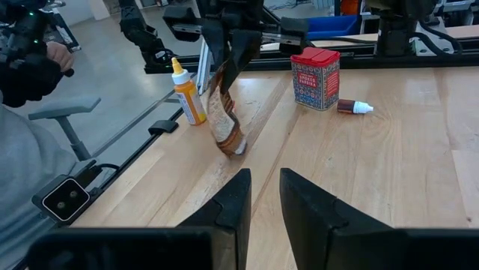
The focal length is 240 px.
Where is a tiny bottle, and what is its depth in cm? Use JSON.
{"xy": [352, 107], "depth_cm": 35.3}
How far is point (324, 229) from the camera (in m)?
0.060
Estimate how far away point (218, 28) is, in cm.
29.0
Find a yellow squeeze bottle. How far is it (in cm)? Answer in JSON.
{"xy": [187, 94], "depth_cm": 40.4}
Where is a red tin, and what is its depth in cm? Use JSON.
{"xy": [314, 75], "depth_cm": 35.9}
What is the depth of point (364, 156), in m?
0.294
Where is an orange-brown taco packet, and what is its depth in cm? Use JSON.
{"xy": [224, 112], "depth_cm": 31.2}
